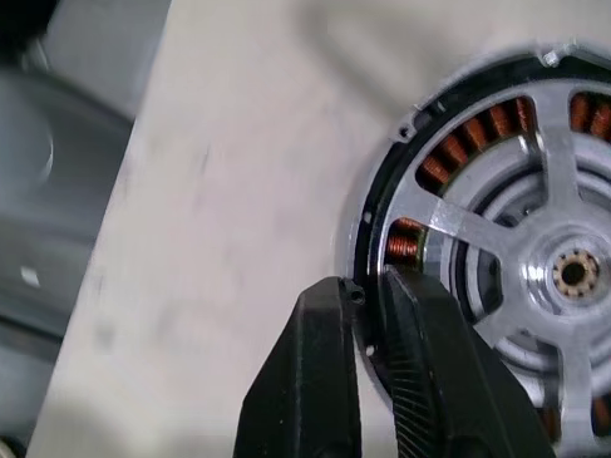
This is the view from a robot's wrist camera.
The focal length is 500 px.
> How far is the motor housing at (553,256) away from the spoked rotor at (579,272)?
0.6 cm
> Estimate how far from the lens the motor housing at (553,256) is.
9.5 cm, roughly.
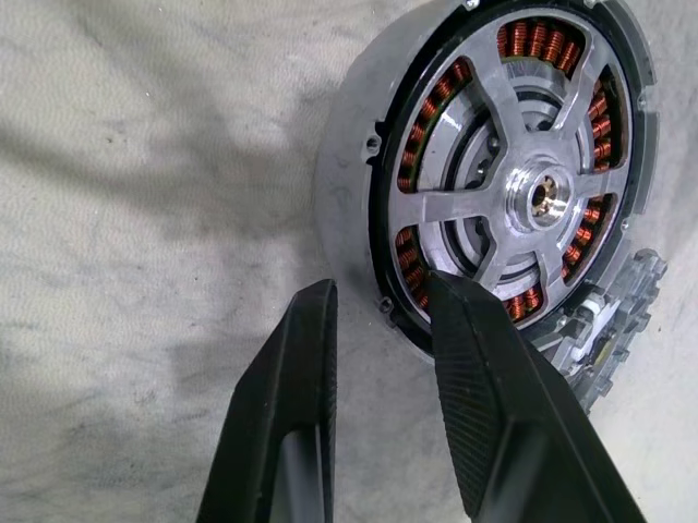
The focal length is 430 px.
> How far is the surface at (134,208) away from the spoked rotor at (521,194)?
9.3 cm
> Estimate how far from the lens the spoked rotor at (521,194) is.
11.0 cm, roughly.
